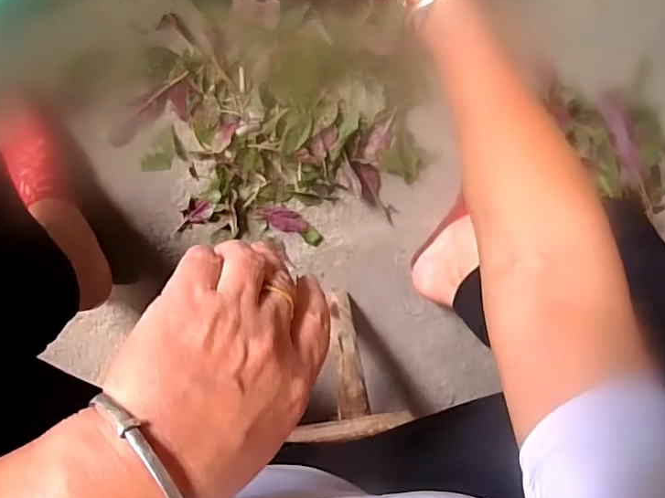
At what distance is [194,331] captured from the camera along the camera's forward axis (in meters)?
0.199

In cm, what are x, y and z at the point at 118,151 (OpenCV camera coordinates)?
(-21.5, -10.0, 53.1)

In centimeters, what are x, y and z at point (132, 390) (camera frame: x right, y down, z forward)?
(-6.9, 4.7, 17.9)

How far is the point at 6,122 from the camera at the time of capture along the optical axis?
477mm

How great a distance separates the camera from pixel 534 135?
12.07 inches

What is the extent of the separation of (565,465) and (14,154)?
52.0cm

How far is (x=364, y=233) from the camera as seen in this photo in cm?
64.0

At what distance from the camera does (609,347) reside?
0.236 metres

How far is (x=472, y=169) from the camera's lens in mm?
328

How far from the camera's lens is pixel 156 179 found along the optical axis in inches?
21.87

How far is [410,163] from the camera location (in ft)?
1.999

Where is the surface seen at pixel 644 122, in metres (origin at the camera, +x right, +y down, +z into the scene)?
(0.394, -0.170, 0.627)

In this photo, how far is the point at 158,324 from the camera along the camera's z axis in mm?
196

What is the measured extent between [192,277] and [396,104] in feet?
1.364
